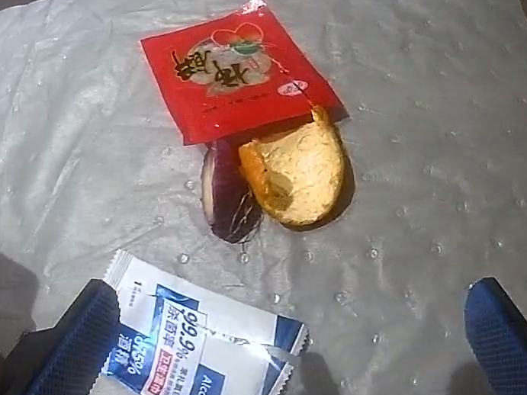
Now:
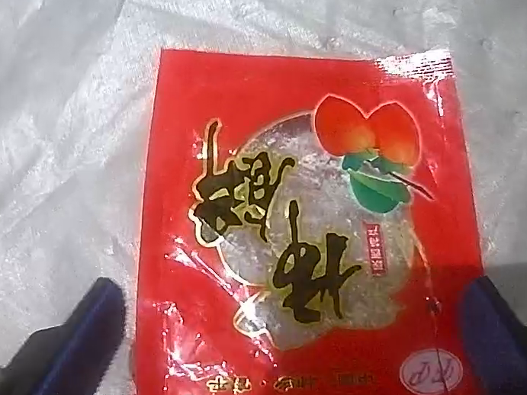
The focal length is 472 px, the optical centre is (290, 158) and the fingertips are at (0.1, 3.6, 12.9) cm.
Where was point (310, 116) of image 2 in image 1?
[211, 38]
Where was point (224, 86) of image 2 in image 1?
[172, 41]
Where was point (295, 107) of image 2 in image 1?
[203, 38]
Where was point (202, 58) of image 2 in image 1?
[160, 37]
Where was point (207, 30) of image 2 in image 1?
[155, 30]
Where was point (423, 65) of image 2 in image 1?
[252, 7]
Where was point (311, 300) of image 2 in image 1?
[232, 81]
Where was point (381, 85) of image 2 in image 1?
[236, 20]
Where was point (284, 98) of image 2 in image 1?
[197, 37]
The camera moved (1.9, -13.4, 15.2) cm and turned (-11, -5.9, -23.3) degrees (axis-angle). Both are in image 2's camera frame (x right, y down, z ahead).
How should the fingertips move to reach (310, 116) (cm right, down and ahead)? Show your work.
Same point in image 1: (211, 38)
Lens distortion: small
With the camera's turn undone = (211, 38) rotated by (11, 5.9, 23.3) degrees = (331, -75)
Parallax in y = -75 - 116 = -191 px
Pixels from centre = -75 - 158 = -233 px
Depth = (focal length * move down - pixels from centre * move ahead) / parallax = (472 * (-13.4) - (-233) * 15.2) / (-191) = (-6324.8 - (-3541.6)) / (-191) = -2783.2 / (-191) = 14.6 cm
Right of the camera = (x - centre x) * depth / focal length = (310 - 290) * 14.6 / 472 = 0.6 cm
Down from the camera = (y - centre y) * depth / focal length = (116 - 158) * 14.6 / 472 = -1.3 cm
From the fingertips = (right, down, depth) - fingertips = (0.6, -1.3, 14.6) - (0.1, 3.6, 12.9) = (0.5, -4.9, 1.7) cm
Between the fingers? no
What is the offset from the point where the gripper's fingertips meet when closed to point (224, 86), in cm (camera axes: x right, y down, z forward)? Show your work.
Same point in image 1: (172, 41)
Lens distortion: too large to triangulate
Depth by eye ~ 13.7 cm
Right of the camera = (x - centre x) * depth / focal length = (224 - 290) * 13.7 / 472 = -1.9 cm
Down from the camera = (y - centre y) * depth / focal length = (86 - 158) * 13.7 / 472 = -2.1 cm
From the fingertips = (right, down, depth) - fingertips = (-1.9, -2.1, 13.7) - (0.1, 3.6, 12.9) = (-2.0, -5.7, 0.8) cm
Between the fingers? no
